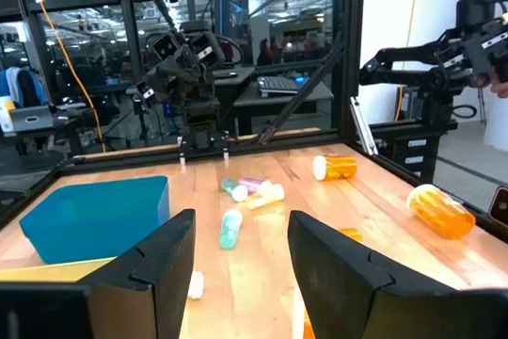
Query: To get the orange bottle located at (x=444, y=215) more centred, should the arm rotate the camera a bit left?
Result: no
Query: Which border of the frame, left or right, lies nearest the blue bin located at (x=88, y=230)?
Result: left
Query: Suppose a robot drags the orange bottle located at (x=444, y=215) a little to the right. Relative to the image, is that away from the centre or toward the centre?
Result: away from the centre
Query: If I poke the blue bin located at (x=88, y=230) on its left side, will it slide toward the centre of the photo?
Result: yes
